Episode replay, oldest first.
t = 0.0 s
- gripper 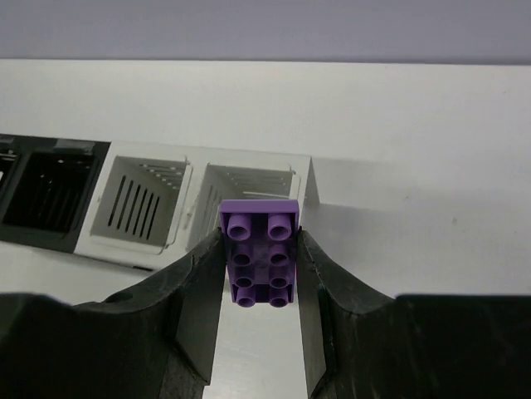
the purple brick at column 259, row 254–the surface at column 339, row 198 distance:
25.0 cm
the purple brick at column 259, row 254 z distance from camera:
14.5 cm
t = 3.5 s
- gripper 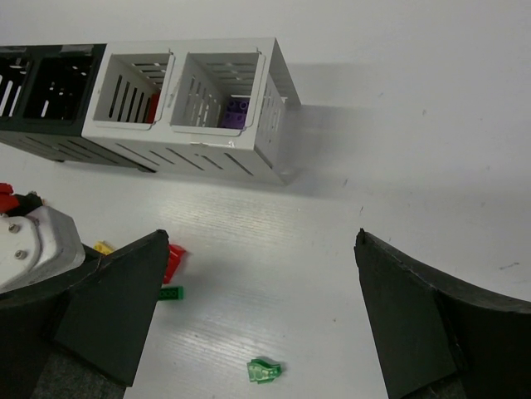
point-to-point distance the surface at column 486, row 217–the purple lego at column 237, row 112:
29.2 cm
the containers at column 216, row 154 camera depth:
30.7 cm
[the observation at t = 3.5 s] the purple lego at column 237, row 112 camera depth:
38.3 cm
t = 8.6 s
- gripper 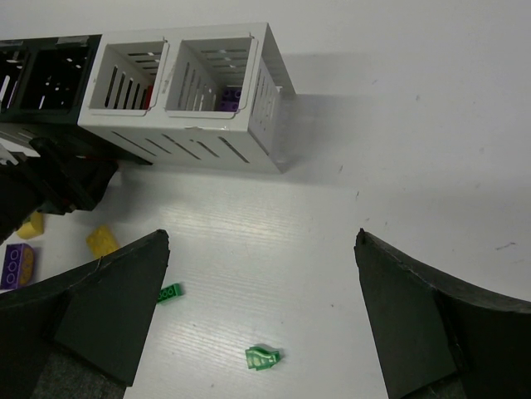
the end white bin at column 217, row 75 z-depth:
36.6 cm
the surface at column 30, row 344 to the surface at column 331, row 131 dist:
36.5 cm
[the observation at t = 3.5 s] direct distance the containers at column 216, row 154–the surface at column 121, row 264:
21.1 cm
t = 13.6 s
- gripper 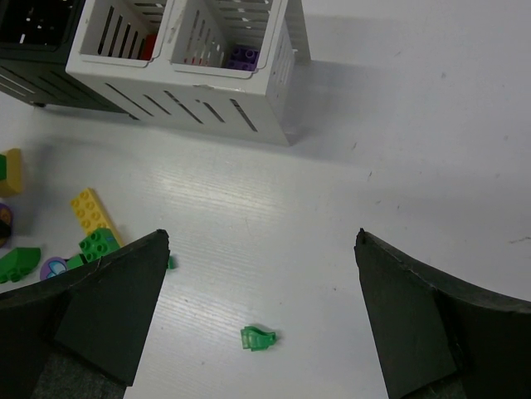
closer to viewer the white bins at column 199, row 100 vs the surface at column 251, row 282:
the white bins at column 199, row 100
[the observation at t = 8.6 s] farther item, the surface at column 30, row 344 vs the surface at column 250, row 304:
the surface at column 250, row 304
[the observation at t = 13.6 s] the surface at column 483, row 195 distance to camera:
31.9 cm
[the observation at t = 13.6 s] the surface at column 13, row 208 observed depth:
43.1 cm
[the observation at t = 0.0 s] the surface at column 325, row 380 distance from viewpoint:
7.0 cm
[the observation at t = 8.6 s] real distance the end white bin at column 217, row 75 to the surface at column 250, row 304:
26.2 cm
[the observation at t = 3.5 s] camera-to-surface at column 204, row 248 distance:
40.5 cm
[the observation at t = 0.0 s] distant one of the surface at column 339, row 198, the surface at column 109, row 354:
the surface at column 339, row 198
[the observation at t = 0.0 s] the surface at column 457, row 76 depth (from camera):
40.2 cm
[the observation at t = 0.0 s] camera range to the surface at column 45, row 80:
53.9 cm
